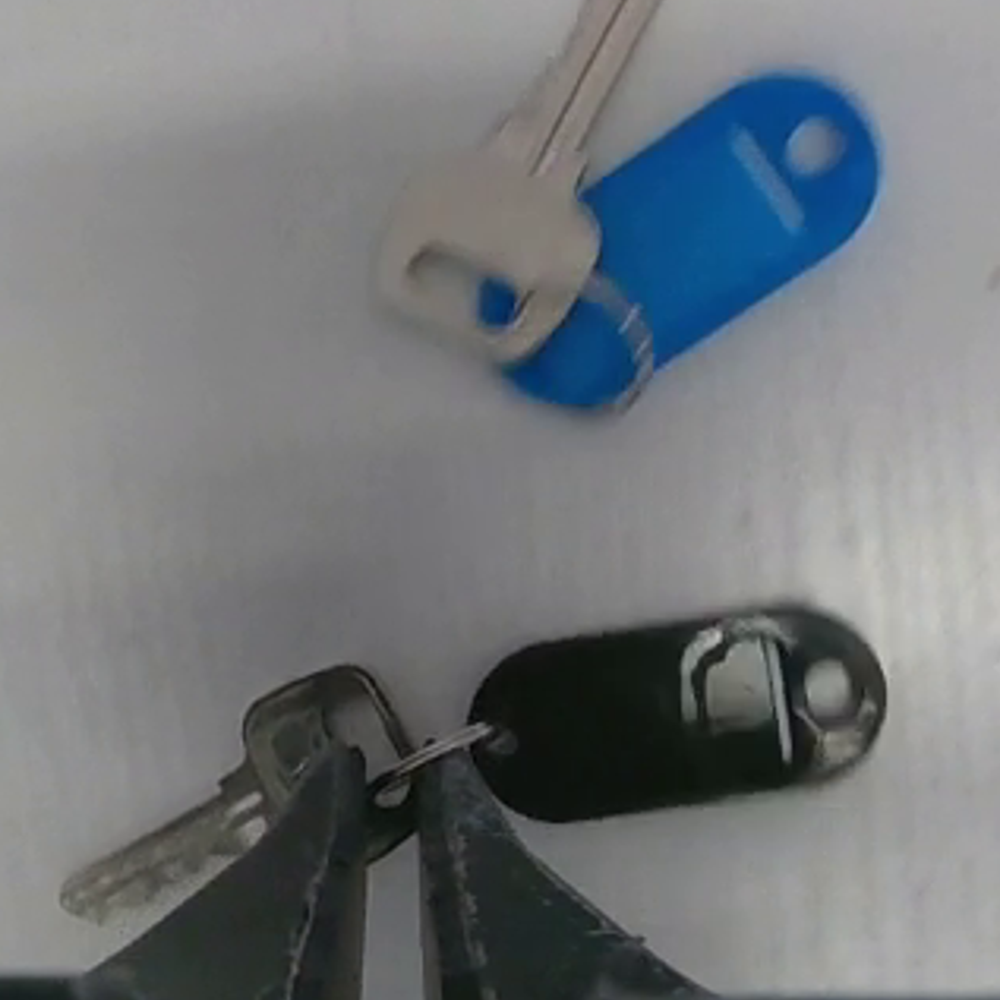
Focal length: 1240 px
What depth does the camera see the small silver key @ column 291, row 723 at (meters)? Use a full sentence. Measured from the camera, the small silver key @ column 291, row 723 is 0.153 m away.
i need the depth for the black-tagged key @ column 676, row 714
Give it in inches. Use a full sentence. Seen from the camera, the black-tagged key @ column 676, row 714 lies at a depth of 5.7 in.
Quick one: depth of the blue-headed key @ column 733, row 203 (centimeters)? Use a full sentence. The distance between the lens and the blue-headed key @ column 733, row 203 is 13.6 cm.
